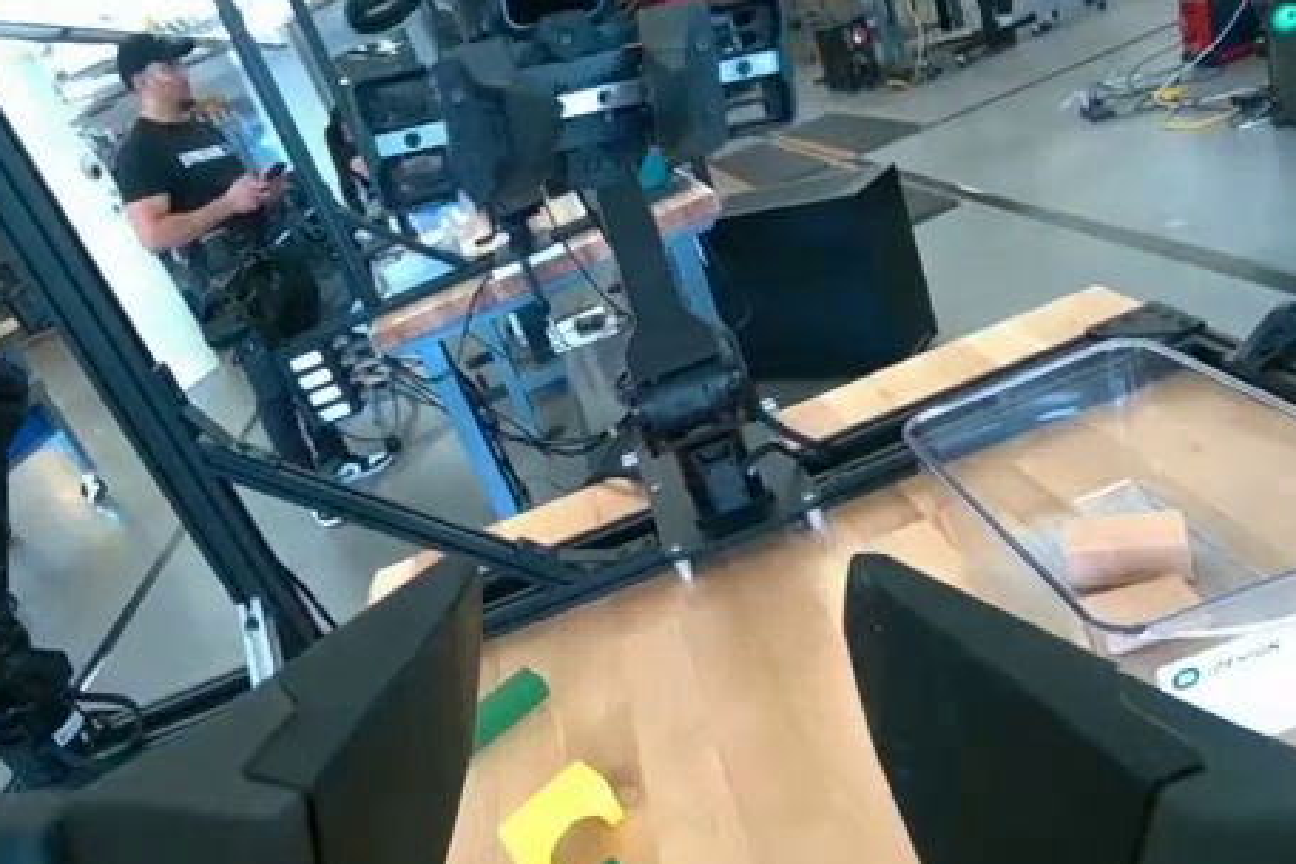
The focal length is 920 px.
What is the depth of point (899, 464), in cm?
69.3
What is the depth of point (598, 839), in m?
0.497
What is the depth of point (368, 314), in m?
1.979
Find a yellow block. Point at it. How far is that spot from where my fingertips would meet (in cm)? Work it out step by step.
Where the fingertips would meet: pixel (682, 588), depth: about 10.9 cm
Yellow block: pixel (575, 797), depth: about 49.9 cm
Ahead = object depth - fingertip depth = 49.9 - 10.9 = 39.0 cm
Right of the fingertips: about -2.0 cm
Down from the fingertips: about 18.1 cm
Total distance = sqrt(ahead^2 + right^2 + down^2) = sqrt(39.0^2 + (-2.0)^2 + 18.1^2) = 43.0 cm
